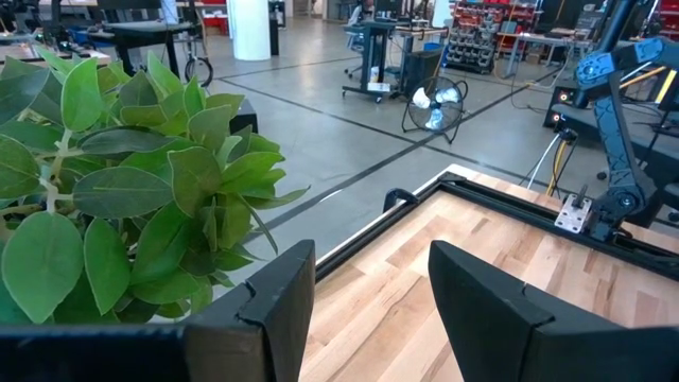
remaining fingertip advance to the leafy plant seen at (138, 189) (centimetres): 3.7
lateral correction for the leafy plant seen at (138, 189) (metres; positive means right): -0.094
